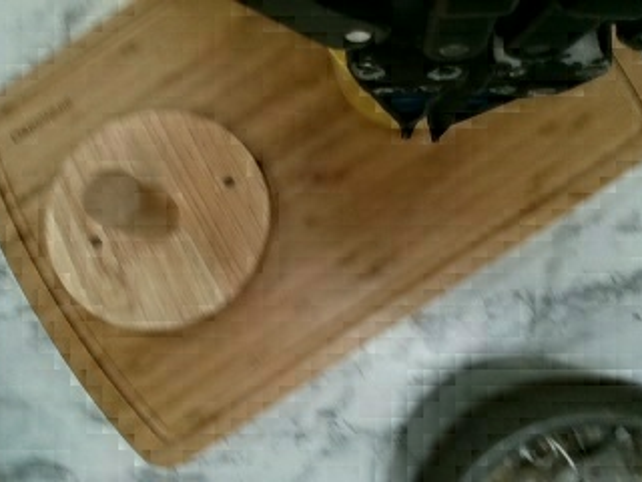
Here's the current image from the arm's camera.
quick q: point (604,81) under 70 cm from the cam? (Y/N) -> Y
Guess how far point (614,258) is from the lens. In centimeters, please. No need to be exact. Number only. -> 40
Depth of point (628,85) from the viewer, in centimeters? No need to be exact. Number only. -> 40
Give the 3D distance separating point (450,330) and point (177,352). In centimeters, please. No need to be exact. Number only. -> 18
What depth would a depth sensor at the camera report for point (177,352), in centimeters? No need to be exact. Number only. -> 40
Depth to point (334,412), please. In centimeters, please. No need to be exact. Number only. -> 40
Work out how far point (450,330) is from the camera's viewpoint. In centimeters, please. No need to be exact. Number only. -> 40
